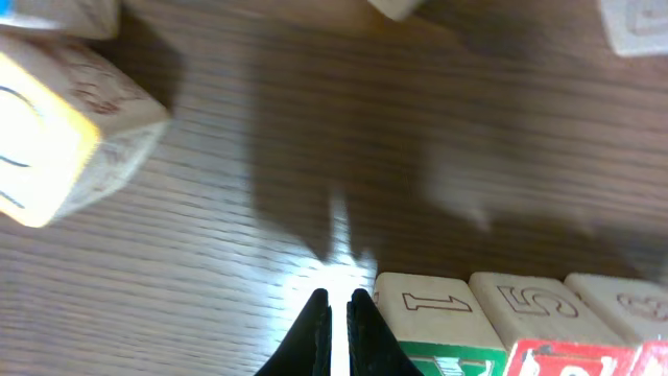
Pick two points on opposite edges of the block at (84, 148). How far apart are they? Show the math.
Actual span ≈ 4.0 cm
Edges: (84, 47), (84, 205)
Span in pixels = 205 - 47 = 158 px
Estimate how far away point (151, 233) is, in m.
0.106
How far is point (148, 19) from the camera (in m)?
0.088
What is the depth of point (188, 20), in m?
0.088
